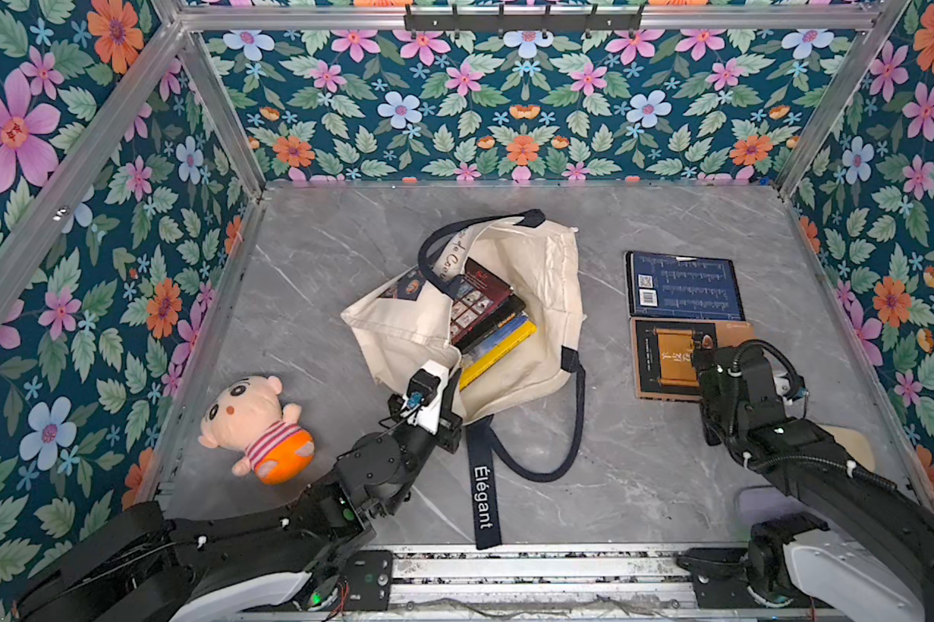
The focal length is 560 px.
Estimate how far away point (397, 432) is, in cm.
70.4
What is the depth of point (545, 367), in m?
0.90
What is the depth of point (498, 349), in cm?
92.9
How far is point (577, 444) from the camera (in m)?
0.86
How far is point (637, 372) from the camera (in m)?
0.94
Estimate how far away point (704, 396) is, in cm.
80.1
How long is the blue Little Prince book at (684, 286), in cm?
20.6
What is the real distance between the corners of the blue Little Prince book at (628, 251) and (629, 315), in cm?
12.7
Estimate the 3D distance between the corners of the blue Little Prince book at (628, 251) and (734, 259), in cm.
20.4
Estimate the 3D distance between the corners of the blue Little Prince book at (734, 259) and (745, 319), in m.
0.12
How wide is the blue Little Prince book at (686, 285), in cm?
12.7
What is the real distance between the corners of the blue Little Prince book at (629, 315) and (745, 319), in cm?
20.6
